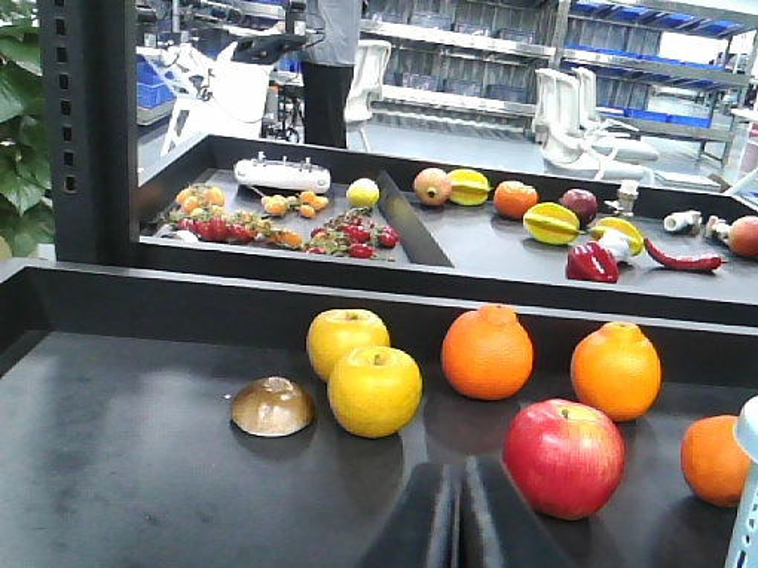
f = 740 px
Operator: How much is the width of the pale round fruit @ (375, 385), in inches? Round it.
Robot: About 3 inches.
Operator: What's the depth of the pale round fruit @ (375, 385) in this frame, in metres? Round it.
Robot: About 0.68 metres.
